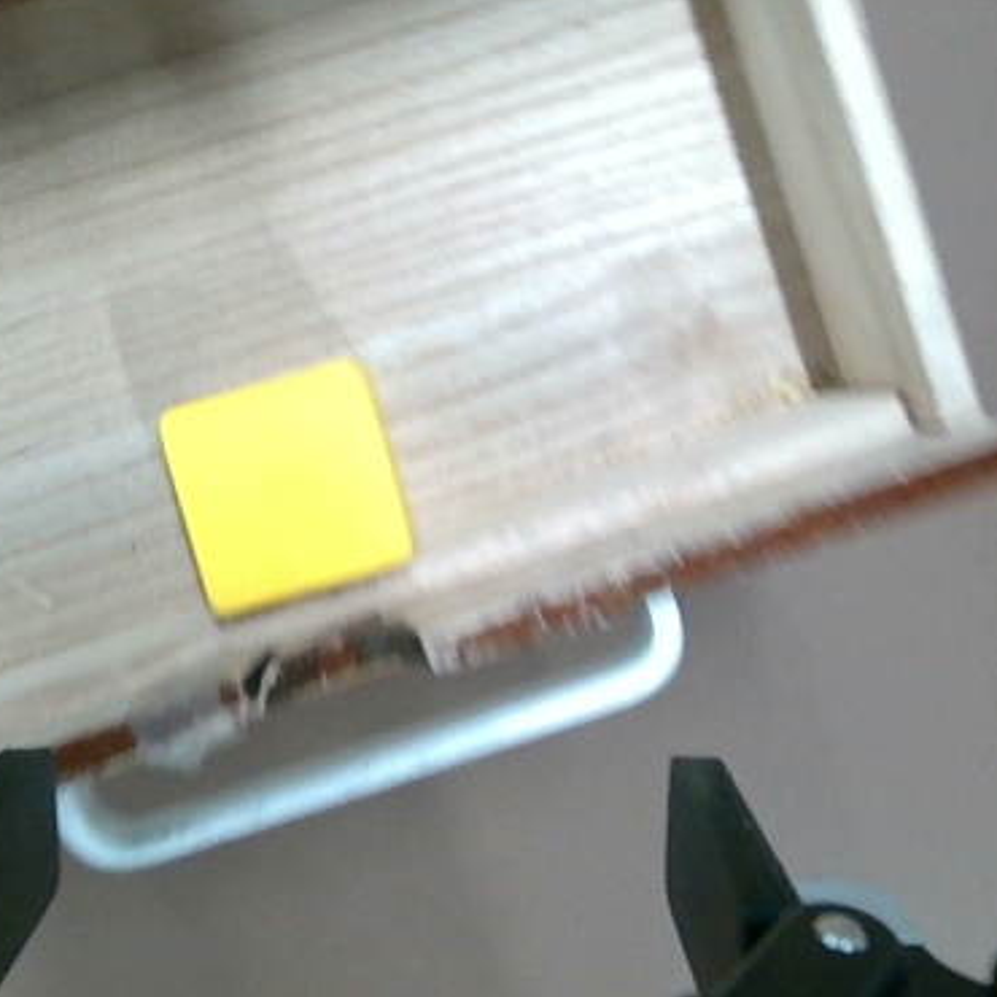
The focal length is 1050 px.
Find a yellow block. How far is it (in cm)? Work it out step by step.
Location: (281, 464)
Edge pixels: (183, 518), (393, 458)
Size in the image = √((393 − 183)² + (518 − 458)²) = 218 px
Actual size ≈ 5.0 cm
Depth = focal length × actual size / size in the image = 1050 × 5.0 / 218 = 24.1 cm
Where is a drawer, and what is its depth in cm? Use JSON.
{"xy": [516, 122], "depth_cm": 28.7}
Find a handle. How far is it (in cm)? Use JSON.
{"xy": [106, 836], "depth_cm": 26.1}
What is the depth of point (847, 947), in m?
0.101
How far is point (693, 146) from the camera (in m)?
0.288
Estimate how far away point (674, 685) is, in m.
0.403
